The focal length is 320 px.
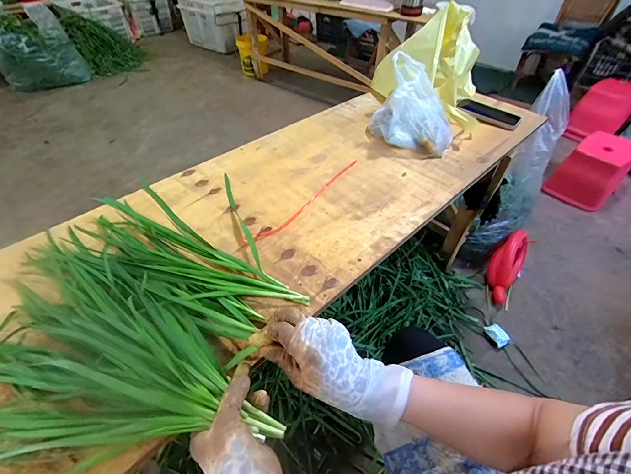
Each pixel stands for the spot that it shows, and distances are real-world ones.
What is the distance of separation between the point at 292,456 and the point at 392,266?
64.2 centimetres

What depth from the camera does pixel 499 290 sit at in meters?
1.19

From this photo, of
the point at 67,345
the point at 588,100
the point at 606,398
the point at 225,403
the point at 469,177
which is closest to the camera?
the point at 225,403

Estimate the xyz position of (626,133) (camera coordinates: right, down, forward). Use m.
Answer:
(1.814, -0.605, 1.873)

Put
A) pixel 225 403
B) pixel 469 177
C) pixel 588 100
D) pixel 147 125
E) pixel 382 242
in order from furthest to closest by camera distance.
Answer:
pixel 147 125, pixel 588 100, pixel 469 177, pixel 382 242, pixel 225 403

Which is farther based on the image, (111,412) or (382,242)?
(382,242)

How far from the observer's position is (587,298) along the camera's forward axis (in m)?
1.17

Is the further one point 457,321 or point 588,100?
point 588,100

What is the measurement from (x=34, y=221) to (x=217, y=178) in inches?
58.84

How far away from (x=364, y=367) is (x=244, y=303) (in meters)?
0.20

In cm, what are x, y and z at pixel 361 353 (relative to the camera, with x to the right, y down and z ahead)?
(14.1, 35.5, 97.7)

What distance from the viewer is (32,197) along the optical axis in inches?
68.28

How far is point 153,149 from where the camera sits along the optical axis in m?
2.05

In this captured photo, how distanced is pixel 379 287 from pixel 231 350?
2.404 feet

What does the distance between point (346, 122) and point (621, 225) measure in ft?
4.76

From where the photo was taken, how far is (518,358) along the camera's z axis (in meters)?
1.01

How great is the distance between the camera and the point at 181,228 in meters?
0.57

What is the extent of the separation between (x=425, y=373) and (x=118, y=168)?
195.2 centimetres

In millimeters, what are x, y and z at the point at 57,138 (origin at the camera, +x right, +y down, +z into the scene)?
(-1683, -643, 2094)

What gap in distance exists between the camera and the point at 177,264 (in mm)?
509

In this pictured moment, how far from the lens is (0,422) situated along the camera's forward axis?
35.6 cm

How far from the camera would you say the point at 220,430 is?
29.7 cm
